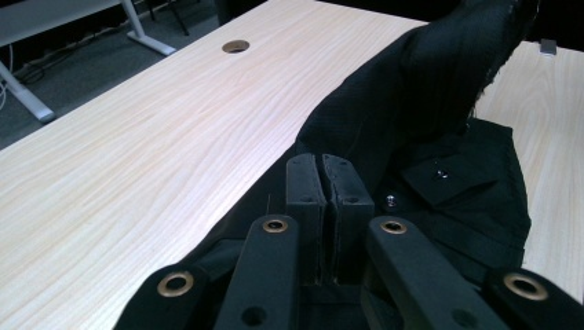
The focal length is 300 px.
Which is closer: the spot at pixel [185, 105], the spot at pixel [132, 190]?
The spot at pixel [132, 190].
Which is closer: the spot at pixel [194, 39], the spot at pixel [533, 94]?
The spot at pixel [533, 94].
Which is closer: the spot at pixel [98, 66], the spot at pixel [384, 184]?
The spot at pixel [384, 184].
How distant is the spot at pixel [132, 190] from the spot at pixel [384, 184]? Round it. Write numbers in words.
Twenty-seven centimetres.
